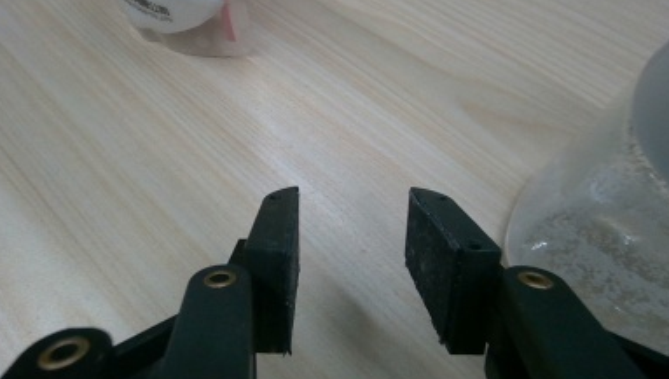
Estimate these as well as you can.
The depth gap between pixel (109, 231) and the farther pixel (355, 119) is 4 centimeters.
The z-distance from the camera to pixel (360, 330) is 13 centimeters.
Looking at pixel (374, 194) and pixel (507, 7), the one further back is pixel (507, 7).
